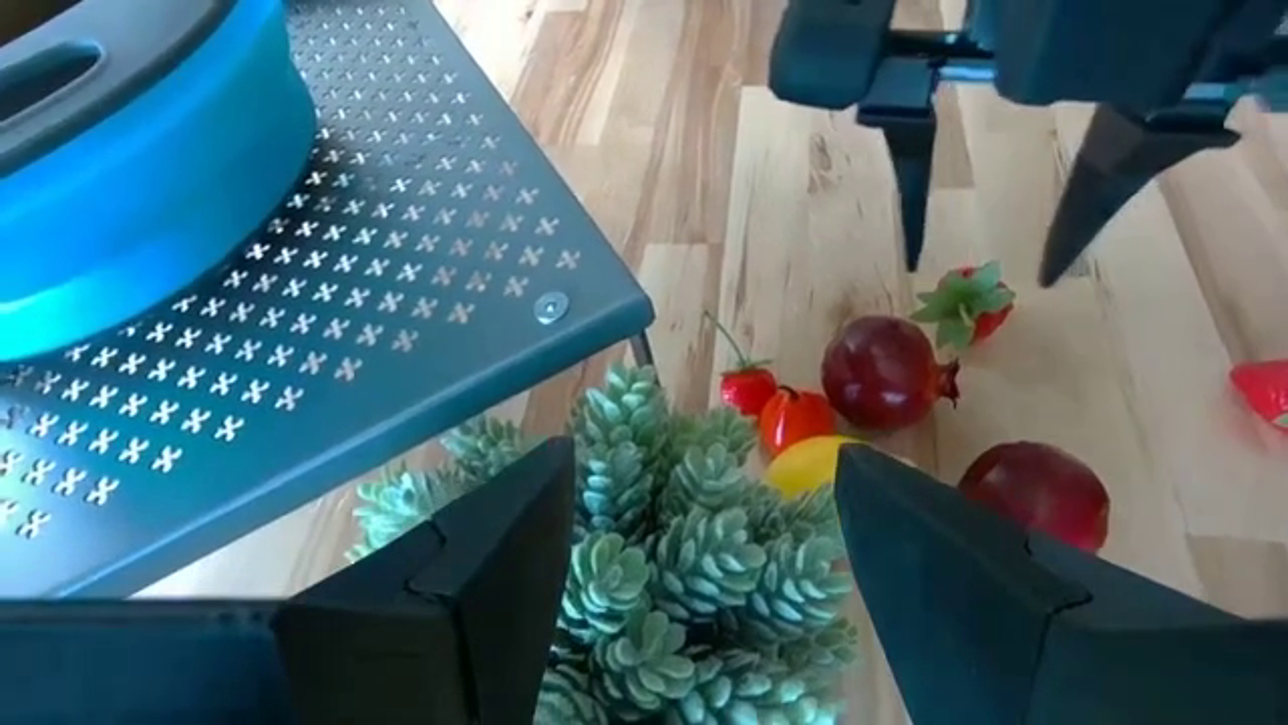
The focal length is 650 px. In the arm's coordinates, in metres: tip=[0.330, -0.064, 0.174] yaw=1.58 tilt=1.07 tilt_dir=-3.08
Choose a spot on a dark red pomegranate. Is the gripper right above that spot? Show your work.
Dark red pomegranate: at (888, 379)
Spot straight below the gripper: (713, 565)
Offset right in the image ≈ 0.076 m
Offset up in the image ≈ 0.114 m
Image right, in the arm's axes = (cos(yaw), sin(yaw)) = (cos(1.58), sin(1.58)) = (-0.009, 1.000)
Image up, in the arm's axes = (-sin(yaw), cos(yaw)) = (-1.000, -0.009)
Move = offset right · image right + offset up · image up = 0.076 · (-0.009, 1.000) + 0.114 · (-1.000, -0.009) = (-0.115, 0.075) m
Target = tip + move = (0.330, -0.064) + (-0.115, 0.075) = (0.215, 0.011) m
Length of the move = √((-0.115)² + 0.075²) = 0.137 m
Lined up (within 0.02 m)? 0.137 ≥ 0.02, so no
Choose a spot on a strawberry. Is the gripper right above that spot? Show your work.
Strawberry: at (969, 305)
Spot straight below the gripper: (713, 565)
Offset right in the image ≈ 0.124 m
Offset up in the image ≈ 0.159 m
Image right, in the arm's axes = (cos(yaw), sin(yaw)) = (cos(1.58), sin(1.58)) = (-0.009, 1.000)
Image up, in the arm's axes = (-sin(yaw), cos(yaw)) = (-1.000, -0.009)
Move = offset right · image right + offset up · image up = 0.124 · (-0.009, 1.000) + 0.159 · (-1.000, -0.009) = (-0.160, 0.123) m
Target = tip + move = (0.330, -0.064) + (-0.160, 0.123) = (0.170, 0.059) m
Length of the move = √((-0.160)² + 0.123²) = 0.202 m
Lined up (within 0.02 m)? 0.202 ≥ 0.02, so no
